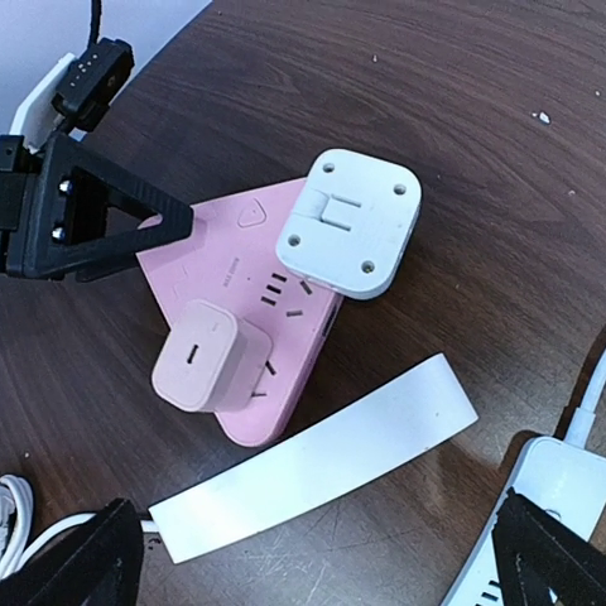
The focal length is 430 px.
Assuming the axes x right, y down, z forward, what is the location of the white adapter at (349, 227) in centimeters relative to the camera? (1.6, -3.1, 18.3)
